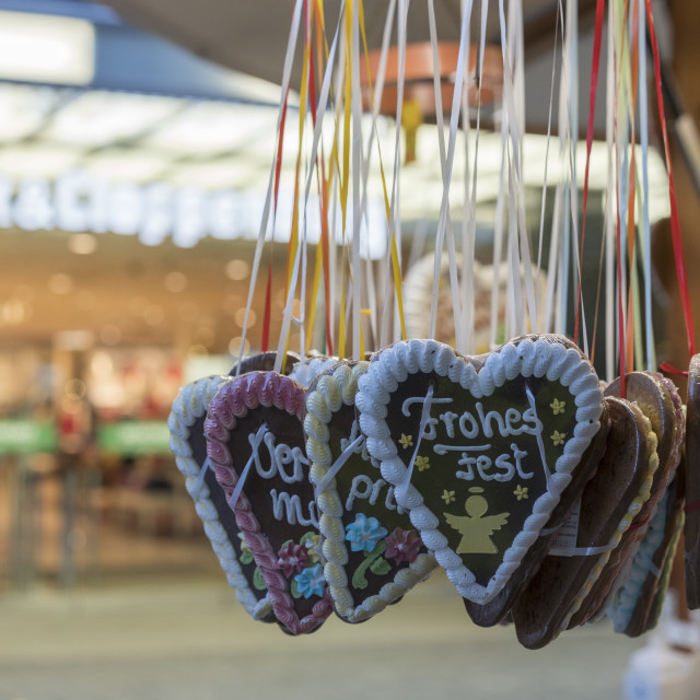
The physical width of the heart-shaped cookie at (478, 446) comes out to 13.5 centimetres.
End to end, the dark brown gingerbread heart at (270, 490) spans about 16.0 centimetres.
